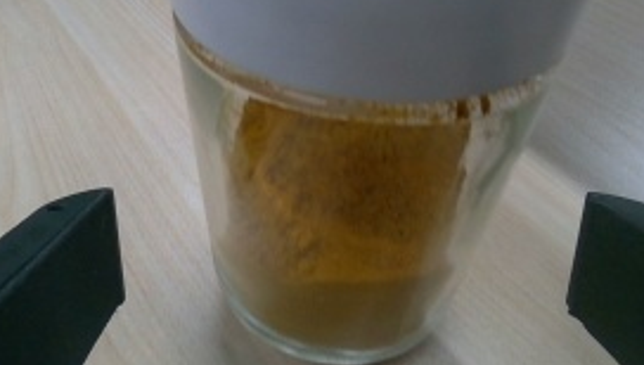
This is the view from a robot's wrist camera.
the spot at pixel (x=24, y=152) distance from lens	176 mm
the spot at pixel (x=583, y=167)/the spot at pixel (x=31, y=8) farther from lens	the spot at pixel (x=31, y=8)
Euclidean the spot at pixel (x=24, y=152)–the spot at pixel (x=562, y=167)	192 mm
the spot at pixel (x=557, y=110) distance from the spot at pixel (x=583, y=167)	30 mm
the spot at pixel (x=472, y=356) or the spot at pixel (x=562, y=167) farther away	the spot at pixel (x=562, y=167)
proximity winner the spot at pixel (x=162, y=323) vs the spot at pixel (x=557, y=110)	the spot at pixel (x=162, y=323)
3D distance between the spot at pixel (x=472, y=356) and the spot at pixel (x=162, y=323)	83 mm
